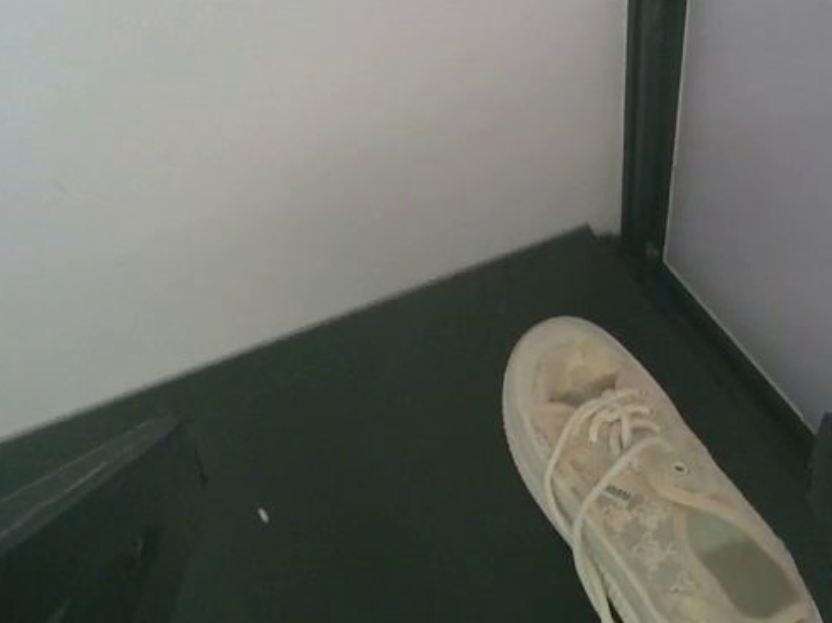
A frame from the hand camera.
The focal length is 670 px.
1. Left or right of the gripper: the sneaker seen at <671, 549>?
For the sneaker seen at <671, 549>, it's right.
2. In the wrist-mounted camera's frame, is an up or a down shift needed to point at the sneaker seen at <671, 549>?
Down in the wrist-cam view.
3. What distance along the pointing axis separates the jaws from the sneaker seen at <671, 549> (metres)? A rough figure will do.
0.14 m ahead.
